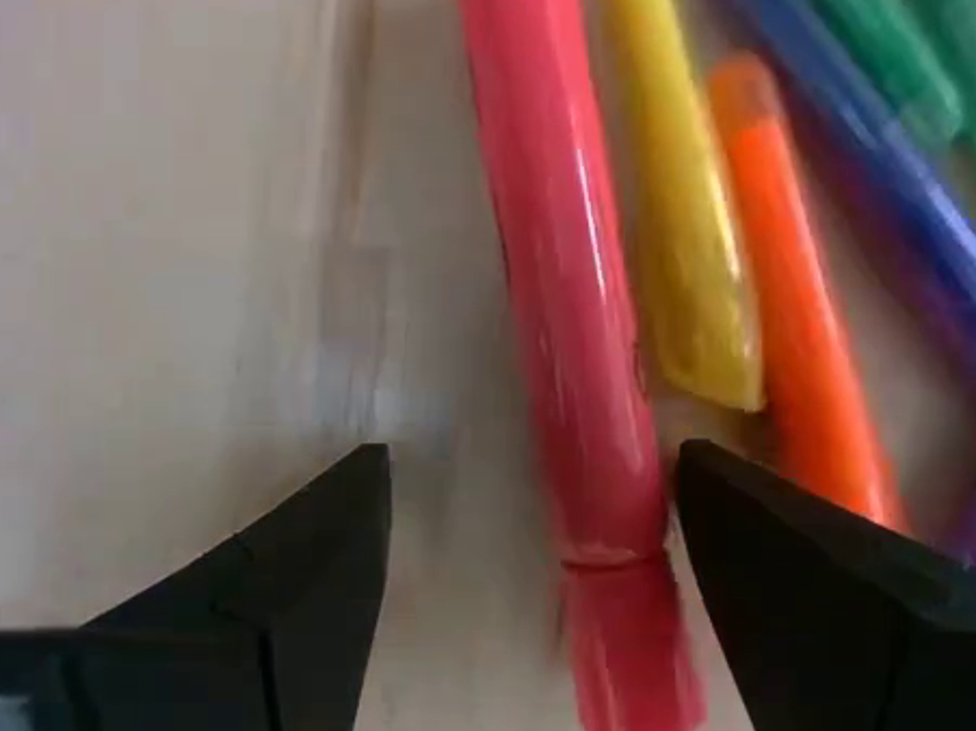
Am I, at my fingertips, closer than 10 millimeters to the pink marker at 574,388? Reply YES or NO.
NO
